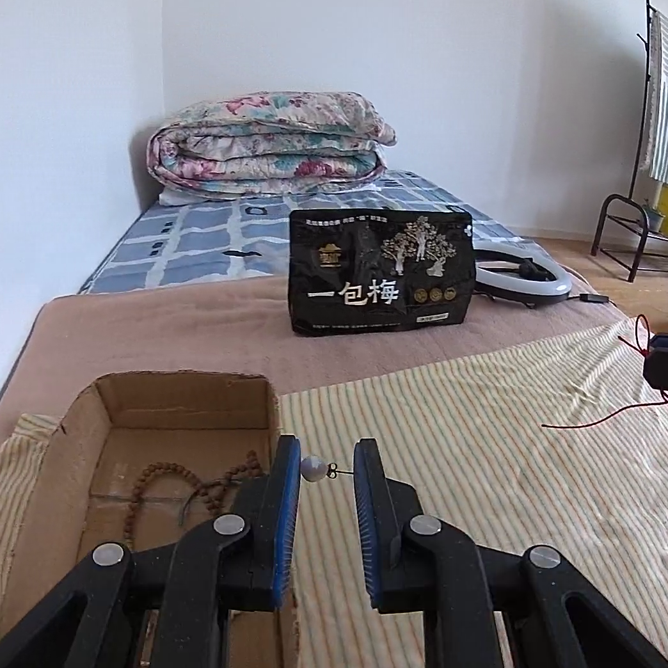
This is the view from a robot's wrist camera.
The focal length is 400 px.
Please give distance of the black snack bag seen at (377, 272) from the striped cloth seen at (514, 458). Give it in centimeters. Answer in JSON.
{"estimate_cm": 26.3}
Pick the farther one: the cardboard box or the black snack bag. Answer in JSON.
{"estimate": "black snack bag"}
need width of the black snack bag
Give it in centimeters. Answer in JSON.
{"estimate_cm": 14.8}
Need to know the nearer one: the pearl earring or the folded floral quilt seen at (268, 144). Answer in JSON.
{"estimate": "pearl earring"}
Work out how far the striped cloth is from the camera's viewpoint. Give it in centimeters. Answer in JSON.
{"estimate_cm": 32.3}
